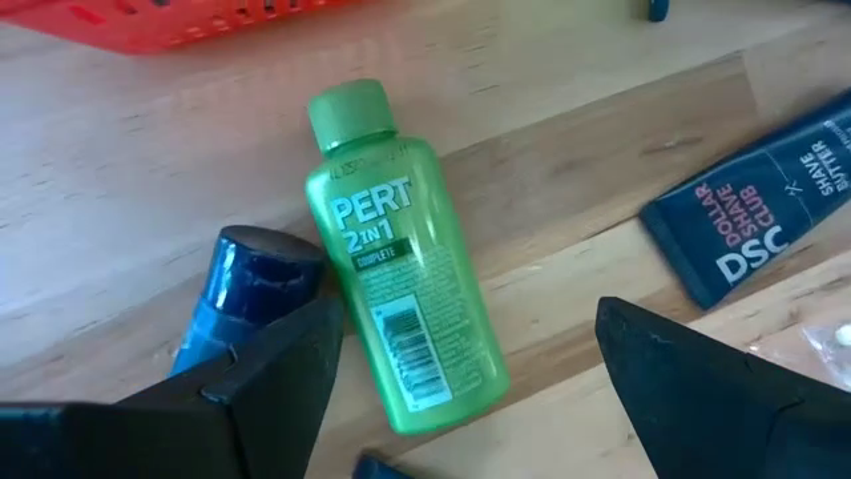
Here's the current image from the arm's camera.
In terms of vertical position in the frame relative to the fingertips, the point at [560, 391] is further down.
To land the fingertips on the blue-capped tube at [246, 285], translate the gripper 5.3 cm to the left, 1.1 cm up and 0.3 cm back.
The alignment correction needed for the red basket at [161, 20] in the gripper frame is 7.5 cm to the left and 7.1 cm up.
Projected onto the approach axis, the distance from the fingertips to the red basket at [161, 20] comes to 1.9 cm.
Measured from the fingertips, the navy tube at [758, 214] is 11.3 cm away.
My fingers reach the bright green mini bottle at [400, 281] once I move 1.7 cm to the left, 0.8 cm up and 0.5 cm forward.
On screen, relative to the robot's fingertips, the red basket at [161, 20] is higher.
